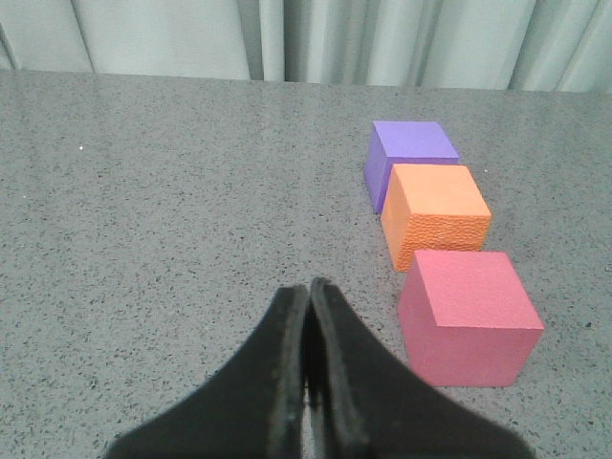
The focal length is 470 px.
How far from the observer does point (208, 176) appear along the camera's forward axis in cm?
44.5

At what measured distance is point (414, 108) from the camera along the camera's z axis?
58.3 centimetres

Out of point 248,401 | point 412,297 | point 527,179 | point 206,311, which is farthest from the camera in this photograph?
point 527,179

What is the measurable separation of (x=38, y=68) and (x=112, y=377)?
0.477m

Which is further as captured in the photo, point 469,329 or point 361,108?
point 361,108

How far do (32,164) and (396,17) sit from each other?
1.440ft

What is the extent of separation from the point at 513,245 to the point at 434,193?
0.104m

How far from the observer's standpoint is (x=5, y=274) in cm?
33.6

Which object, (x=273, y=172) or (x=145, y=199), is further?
(x=273, y=172)

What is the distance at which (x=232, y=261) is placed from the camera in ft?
1.178

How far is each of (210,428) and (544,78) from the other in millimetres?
699

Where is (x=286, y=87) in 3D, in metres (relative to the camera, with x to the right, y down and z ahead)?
(-0.026, -0.156, 0.608)

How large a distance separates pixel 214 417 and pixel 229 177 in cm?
39.2

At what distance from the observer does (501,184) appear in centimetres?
46.6

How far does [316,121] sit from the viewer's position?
1.775ft

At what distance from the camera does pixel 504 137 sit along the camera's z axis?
1.776 feet

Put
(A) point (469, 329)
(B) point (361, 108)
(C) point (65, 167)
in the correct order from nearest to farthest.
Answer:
(A) point (469, 329), (C) point (65, 167), (B) point (361, 108)

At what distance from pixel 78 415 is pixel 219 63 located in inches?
18.07

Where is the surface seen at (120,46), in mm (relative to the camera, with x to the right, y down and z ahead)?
(-233, -202, 591)

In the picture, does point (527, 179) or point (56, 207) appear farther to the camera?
point (527, 179)

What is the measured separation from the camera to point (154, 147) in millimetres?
477

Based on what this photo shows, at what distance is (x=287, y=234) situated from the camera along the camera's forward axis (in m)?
0.387

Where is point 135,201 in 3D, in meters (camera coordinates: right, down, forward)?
(-0.149, -0.006, 0.409)
